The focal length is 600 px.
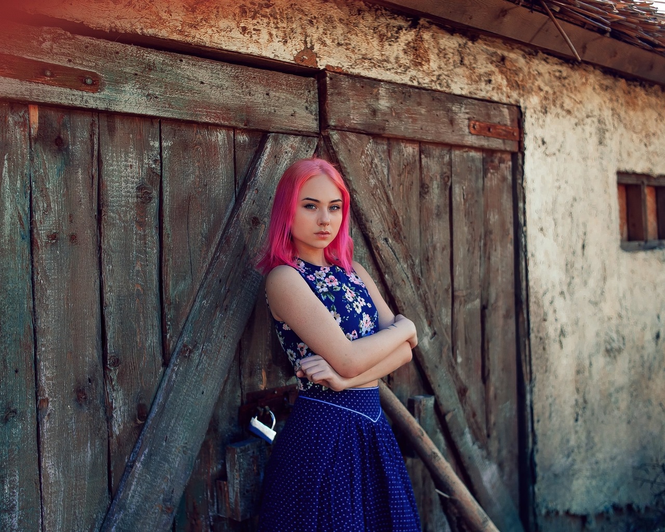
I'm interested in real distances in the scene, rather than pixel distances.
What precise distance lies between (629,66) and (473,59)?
4.36 feet

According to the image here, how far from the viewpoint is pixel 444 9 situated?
283 centimetres

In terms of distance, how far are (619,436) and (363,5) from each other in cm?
321

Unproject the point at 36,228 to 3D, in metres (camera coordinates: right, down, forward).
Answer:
(-0.94, -0.12, 1.90)

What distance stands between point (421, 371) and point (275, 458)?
104 centimetres

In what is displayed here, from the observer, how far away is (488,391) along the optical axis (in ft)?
11.0

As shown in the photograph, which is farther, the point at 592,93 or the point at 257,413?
the point at 592,93

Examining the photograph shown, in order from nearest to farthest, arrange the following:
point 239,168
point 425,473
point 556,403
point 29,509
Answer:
point 29,509, point 239,168, point 425,473, point 556,403

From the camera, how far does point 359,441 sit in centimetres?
218

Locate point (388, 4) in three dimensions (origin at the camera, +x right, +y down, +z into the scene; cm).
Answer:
(26, -119, 273)

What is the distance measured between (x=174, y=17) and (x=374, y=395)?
1.57 m

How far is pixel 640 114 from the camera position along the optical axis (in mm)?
4129

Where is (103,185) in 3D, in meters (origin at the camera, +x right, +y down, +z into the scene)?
(-0.78, -0.28, 2.04)

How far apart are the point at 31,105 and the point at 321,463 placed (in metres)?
1.51

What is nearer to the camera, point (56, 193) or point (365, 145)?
point (56, 193)

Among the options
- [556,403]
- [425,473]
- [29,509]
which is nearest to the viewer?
[29,509]

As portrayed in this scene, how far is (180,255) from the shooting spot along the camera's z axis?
2.24 metres

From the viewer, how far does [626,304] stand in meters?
4.04

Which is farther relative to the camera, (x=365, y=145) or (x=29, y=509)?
(x=365, y=145)

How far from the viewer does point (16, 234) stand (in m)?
1.87

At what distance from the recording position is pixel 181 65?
2.20m

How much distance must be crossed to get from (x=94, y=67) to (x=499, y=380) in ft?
8.48

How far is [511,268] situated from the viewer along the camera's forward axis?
343 cm
